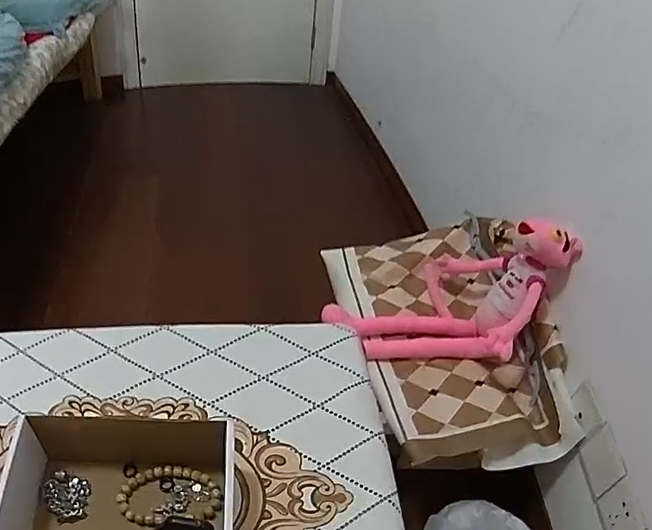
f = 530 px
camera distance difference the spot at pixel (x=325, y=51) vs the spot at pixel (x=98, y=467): 197.8 centimeters.
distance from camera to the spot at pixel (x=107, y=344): 53.2 centimeters.
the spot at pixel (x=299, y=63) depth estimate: 242.2 centimeters.
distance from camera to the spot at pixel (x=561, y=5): 78.3 centimeters.
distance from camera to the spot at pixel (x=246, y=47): 232.4 centimeters.
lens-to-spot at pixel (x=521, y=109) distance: 95.9 centimeters.
